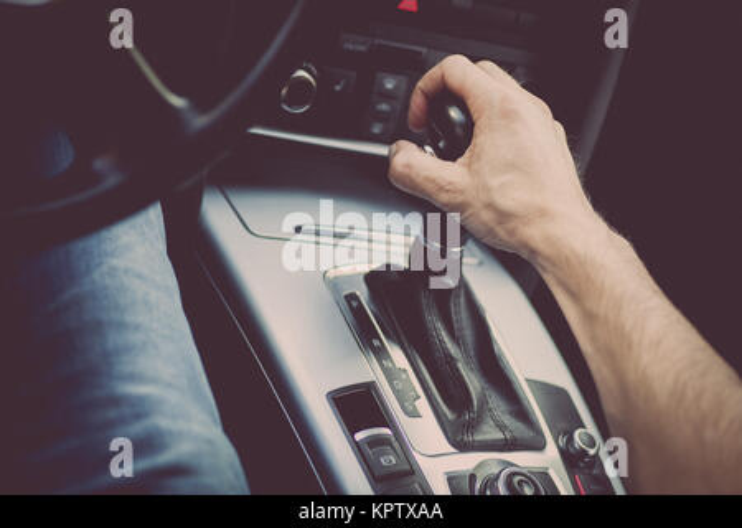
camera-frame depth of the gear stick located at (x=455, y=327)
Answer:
Estimated at 24.0 in.
